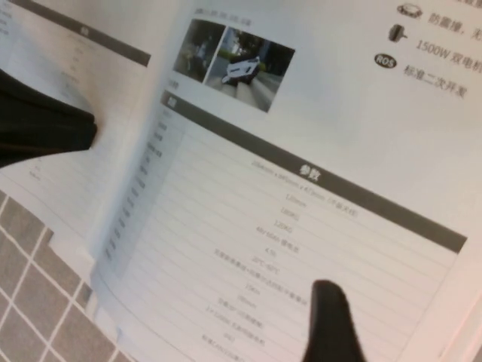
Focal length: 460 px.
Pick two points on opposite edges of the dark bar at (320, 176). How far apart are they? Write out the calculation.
Actual size ≈ 17.8 cm
Endpoints: (161, 99), (462, 245)
Apparent size = sqrt((462 - 161)^2 + (245 - 99)^2) = 335 px
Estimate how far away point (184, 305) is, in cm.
25.6
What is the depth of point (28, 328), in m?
0.332
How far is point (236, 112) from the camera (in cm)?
24.6
